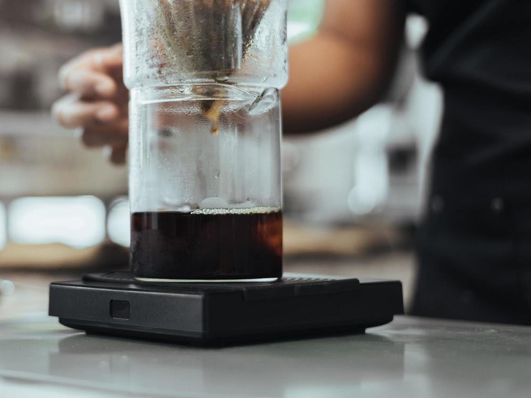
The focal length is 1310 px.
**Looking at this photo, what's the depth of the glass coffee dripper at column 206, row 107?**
72.2 cm

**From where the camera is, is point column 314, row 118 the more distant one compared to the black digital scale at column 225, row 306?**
Yes

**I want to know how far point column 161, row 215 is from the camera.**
72.2 cm

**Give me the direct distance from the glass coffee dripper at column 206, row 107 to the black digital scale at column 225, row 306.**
11.6 cm

